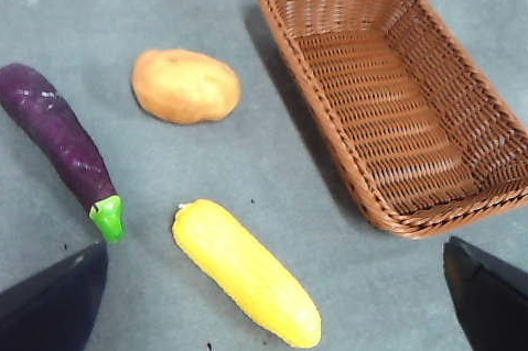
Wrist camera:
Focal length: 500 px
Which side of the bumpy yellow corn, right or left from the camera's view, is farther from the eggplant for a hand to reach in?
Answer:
right
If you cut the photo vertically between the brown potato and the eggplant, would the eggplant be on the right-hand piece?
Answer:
no
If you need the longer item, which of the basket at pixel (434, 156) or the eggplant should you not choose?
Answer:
the eggplant
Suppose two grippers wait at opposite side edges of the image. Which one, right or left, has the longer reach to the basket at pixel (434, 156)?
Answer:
left
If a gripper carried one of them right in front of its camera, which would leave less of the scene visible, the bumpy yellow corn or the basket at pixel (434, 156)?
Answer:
the basket
